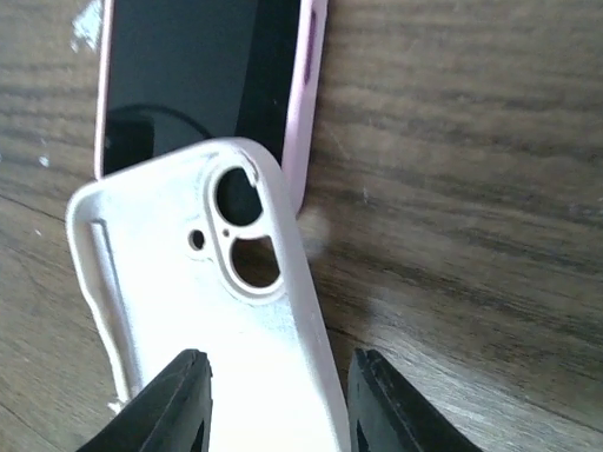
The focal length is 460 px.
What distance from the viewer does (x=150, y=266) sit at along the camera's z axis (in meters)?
0.14

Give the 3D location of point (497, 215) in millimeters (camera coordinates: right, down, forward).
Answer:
(47, -2, 113)

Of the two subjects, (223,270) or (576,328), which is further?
(223,270)

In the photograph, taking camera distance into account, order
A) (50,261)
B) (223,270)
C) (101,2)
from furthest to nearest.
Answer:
(50,261) > (101,2) > (223,270)

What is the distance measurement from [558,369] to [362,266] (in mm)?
52

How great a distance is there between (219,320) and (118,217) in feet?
0.15

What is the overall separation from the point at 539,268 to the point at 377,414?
60 millimetres

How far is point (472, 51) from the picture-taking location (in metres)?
0.11

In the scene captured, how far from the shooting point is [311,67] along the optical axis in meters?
0.12

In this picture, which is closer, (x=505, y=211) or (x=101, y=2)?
(x=505, y=211)

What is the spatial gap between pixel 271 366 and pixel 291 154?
5.9 cm

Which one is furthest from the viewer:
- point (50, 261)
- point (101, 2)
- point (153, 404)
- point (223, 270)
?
point (50, 261)

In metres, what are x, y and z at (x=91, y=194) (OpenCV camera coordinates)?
(-0.066, -0.010, 0.139)

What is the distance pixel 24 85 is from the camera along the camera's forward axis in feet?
0.60

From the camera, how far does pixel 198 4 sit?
0.13 metres

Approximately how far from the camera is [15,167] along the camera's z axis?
189mm

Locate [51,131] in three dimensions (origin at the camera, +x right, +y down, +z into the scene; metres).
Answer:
(-0.101, -0.038, 0.178)

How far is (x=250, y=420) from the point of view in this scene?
0.449ft

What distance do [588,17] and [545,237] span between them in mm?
49

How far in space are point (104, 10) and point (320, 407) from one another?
153 millimetres

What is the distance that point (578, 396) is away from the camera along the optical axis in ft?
0.36

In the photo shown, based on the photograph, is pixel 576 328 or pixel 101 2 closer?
pixel 576 328

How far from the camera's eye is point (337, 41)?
0.13 metres
